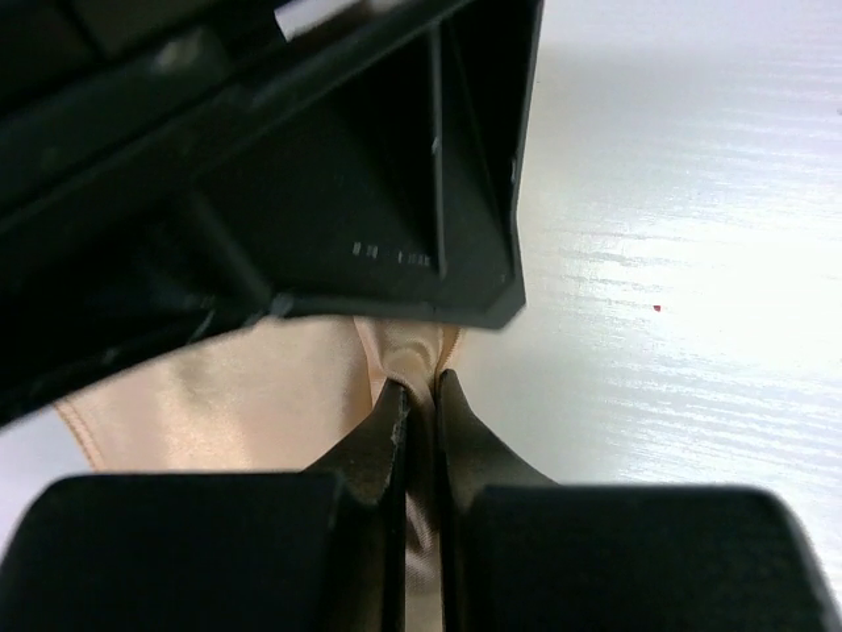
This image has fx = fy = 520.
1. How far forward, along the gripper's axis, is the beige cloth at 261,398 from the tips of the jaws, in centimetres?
1.2 centimetres
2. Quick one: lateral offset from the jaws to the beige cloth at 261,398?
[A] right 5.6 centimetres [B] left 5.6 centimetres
B
